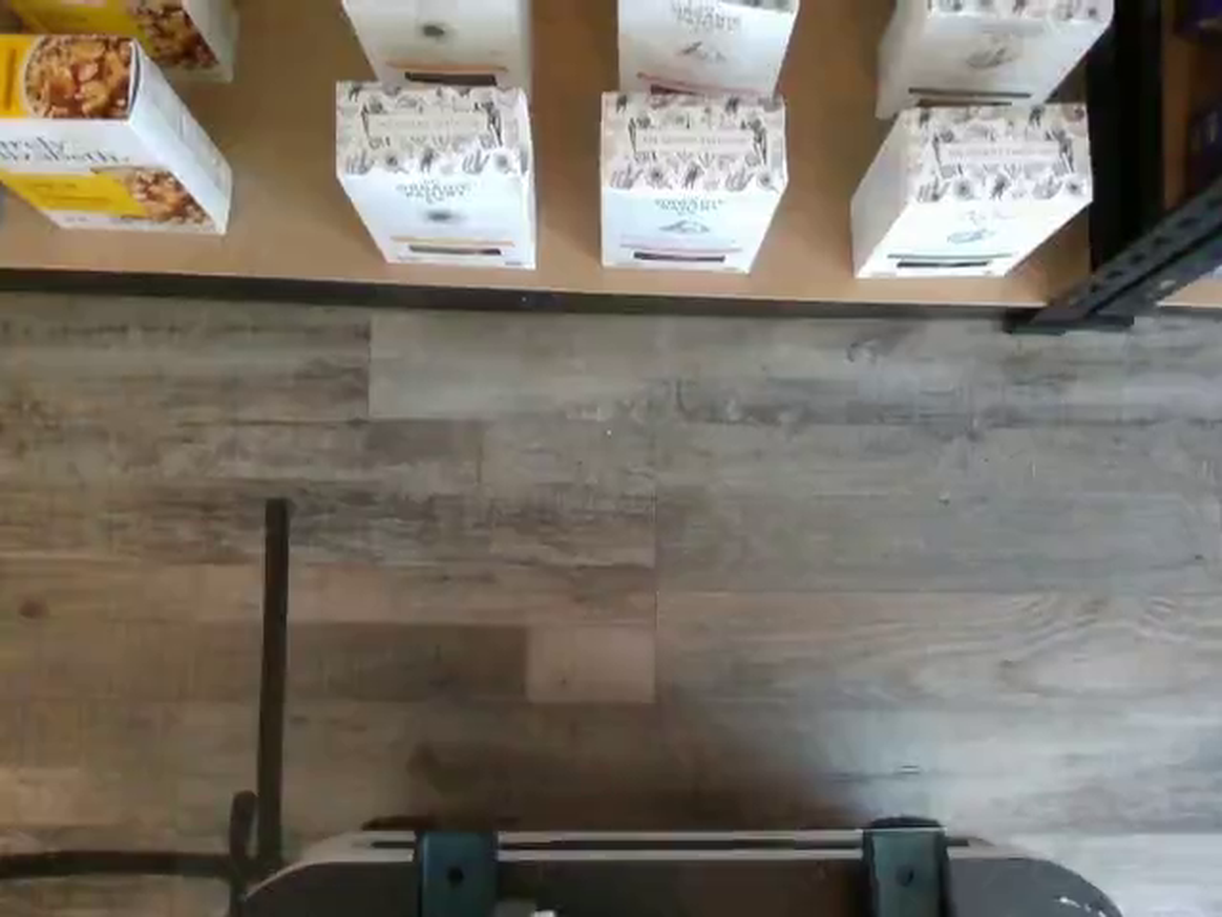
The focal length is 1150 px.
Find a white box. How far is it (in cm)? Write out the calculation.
Position in the image: (434, 163)
Opposite edges: (339, 171), (534, 179)
Size in pixels = sqrt((534 - 339)^2 + (179 - 171)^2) = 195 px
Actual size: about 12.5 cm
Depth = focal length * actual size / size in pixels = 1150 * 12.5 / 195 = 73.7 cm
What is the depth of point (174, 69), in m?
0.917
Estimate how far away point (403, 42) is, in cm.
84.7
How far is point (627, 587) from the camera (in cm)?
96.5
